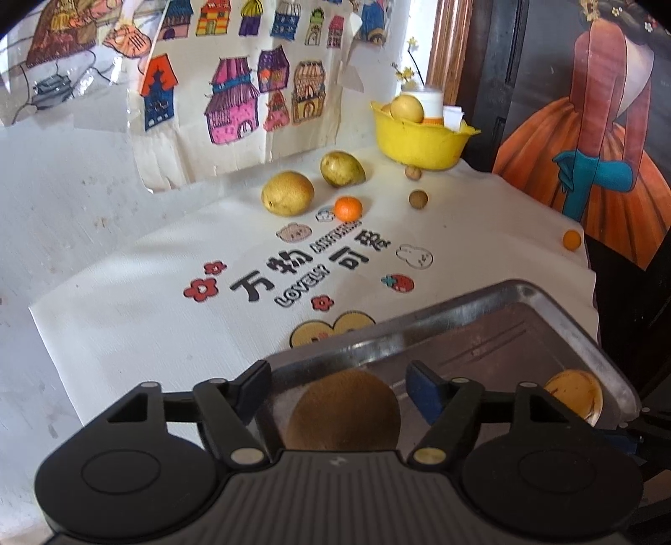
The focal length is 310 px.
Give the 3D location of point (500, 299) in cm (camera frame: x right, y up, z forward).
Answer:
(15.8, -0.8, 27.4)

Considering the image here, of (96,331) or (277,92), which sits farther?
(277,92)

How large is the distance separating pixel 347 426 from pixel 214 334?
14.9 centimetres

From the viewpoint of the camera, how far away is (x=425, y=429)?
0.178 meters

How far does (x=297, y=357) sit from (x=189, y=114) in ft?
0.956

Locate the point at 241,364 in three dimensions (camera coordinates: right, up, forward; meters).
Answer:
(-0.068, -0.052, 0.207)

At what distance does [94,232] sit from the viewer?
253 millimetres

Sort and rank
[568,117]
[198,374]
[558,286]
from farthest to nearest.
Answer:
1. [568,117]
2. [558,286]
3. [198,374]

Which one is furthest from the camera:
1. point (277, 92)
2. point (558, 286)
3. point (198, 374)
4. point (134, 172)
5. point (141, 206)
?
point (277, 92)

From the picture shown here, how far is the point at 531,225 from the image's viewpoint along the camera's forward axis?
44.1cm

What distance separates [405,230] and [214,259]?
222mm

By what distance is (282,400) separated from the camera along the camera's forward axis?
0.185m

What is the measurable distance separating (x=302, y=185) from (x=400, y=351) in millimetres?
215

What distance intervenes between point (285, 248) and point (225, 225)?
0.274ft

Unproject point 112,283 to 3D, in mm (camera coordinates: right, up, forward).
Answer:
(-219, 7, 243)

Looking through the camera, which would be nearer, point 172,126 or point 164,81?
point 164,81

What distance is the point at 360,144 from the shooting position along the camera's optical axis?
1.968 feet

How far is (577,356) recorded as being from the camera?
228 millimetres

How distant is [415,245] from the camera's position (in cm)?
34.6

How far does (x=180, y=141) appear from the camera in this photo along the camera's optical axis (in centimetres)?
28.5

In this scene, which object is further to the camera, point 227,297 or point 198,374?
point 227,297

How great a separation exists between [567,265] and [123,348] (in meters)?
0.525

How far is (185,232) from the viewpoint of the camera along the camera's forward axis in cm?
31.5
